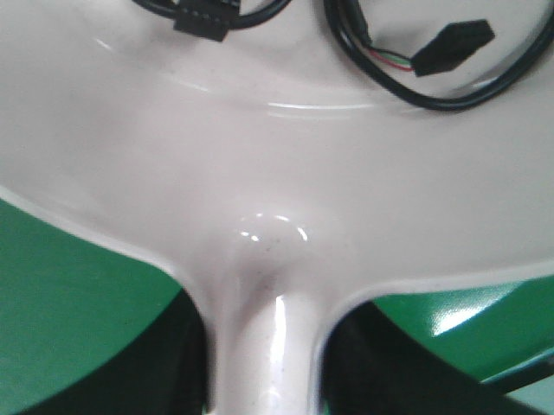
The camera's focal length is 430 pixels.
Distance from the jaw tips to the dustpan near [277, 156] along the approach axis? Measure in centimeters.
2.8
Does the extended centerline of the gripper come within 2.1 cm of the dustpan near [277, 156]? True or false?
False
